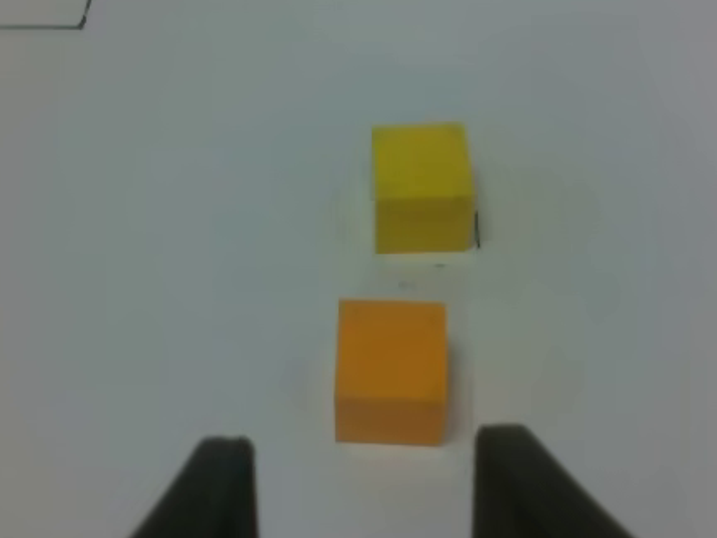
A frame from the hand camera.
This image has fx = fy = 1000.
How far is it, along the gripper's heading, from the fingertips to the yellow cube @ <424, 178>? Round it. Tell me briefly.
Roughly 11 in ahead of the tips.
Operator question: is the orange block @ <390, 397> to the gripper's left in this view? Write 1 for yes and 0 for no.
0
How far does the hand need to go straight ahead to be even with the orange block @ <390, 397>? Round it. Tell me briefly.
8 in forward.
